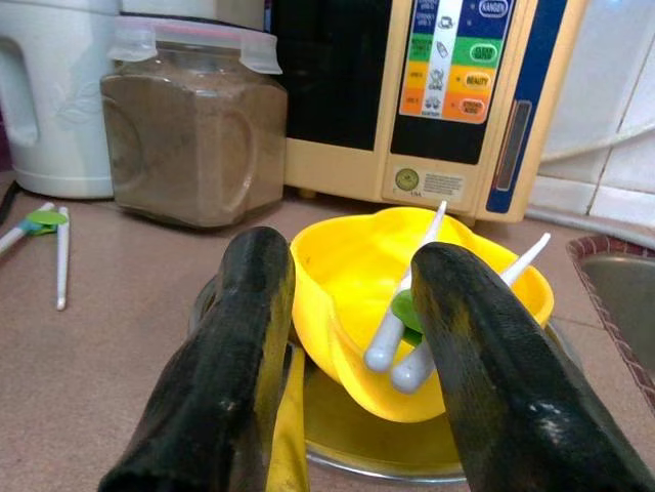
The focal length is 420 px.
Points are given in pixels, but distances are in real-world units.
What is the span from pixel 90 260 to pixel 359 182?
214 millimetres

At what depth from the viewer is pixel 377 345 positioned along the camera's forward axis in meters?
0.125

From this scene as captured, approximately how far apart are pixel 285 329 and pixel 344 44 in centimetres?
30.2

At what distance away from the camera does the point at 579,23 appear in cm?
28.6

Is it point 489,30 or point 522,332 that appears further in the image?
point 489,30

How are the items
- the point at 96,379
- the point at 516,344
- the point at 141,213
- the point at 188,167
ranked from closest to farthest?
the point at 516,344 < the point at 96,379 < the point at 188,167 < the point at 141,213

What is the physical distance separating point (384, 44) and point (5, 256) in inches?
11.75

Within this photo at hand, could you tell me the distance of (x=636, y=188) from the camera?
44.5 centimetres

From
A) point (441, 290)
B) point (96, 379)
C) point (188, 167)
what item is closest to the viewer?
point (441, 290)

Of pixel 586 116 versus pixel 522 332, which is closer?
pixel 522 332

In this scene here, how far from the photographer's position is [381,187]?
14.06 inches

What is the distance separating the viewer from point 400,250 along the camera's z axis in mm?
221

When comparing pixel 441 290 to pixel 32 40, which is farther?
pixel 32 40

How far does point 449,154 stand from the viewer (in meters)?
0.331

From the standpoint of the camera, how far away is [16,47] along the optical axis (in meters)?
0.305

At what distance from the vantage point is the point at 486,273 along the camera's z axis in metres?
0.084

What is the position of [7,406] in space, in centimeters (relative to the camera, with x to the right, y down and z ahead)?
(-12.3, 6.2, 15.7)

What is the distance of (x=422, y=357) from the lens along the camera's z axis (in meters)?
0.112

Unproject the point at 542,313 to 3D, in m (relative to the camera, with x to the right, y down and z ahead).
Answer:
(0.084, 0.027, 0.163)

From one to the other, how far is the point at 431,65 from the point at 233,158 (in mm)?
164

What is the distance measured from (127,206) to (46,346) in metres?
0.156

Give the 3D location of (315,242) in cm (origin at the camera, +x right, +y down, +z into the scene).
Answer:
(-0.7, -0.1, 20.0)
